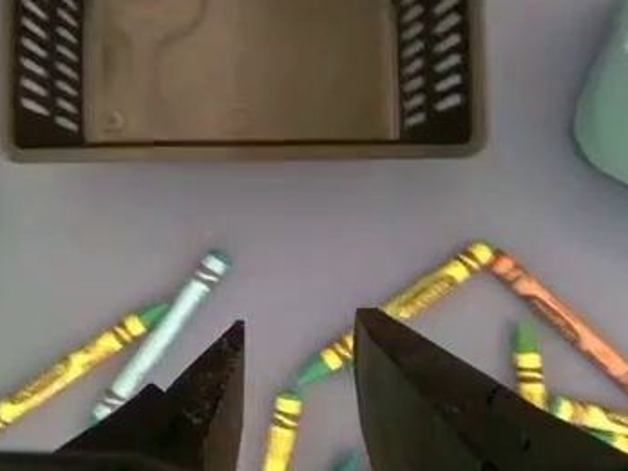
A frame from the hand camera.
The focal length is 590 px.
Find any crayons and give the pixel.
<64, 372>

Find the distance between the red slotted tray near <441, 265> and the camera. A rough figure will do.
I don't see the red slotted tray anywhere in the frame.

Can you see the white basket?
no

